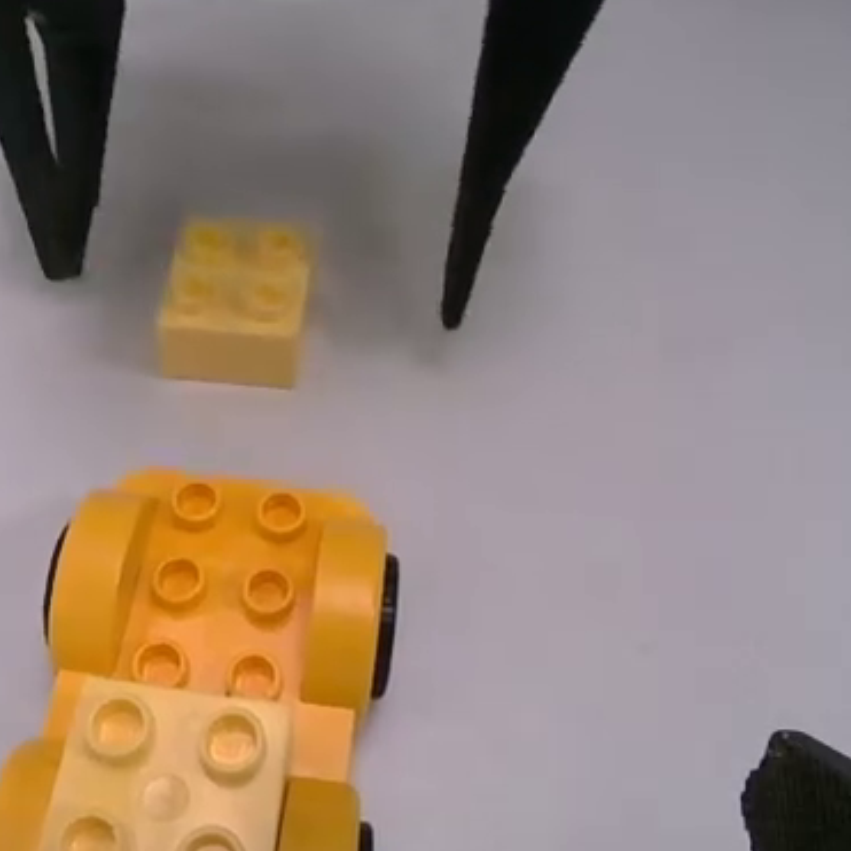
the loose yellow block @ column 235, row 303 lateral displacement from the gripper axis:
left 1.7 centimeters
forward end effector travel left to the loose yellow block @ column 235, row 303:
12.5 centimeters
